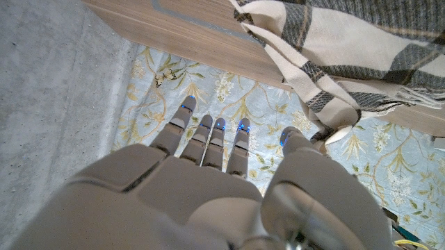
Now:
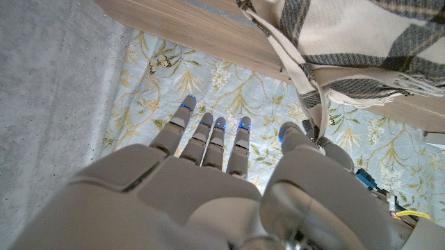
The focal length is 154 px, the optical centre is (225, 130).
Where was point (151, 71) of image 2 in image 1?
[157, 84]
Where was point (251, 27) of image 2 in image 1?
[254, 43]
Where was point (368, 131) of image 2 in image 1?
[374, 137]
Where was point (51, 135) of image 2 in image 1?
[62, 150]
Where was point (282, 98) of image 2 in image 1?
[286, 107]
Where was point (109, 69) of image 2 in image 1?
[116, 83]
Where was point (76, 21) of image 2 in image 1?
[87, 41]
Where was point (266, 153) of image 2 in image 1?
[271, 161]
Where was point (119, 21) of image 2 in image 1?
[126, 37]
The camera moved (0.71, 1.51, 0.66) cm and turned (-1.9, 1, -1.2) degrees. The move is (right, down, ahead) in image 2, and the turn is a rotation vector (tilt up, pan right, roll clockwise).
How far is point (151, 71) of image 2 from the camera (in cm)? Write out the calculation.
Same point in image 1: (157, 84)
Lens distortion: small, but non-square pixels can throw off triangulation
Depth ≈ 57.4 cm
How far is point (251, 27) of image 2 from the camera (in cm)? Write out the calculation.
Same point in image 1: (254, 43)
Lens distortion: small, but non-square pixels can throw off triangulation
Depth ≈ 34.0 cm
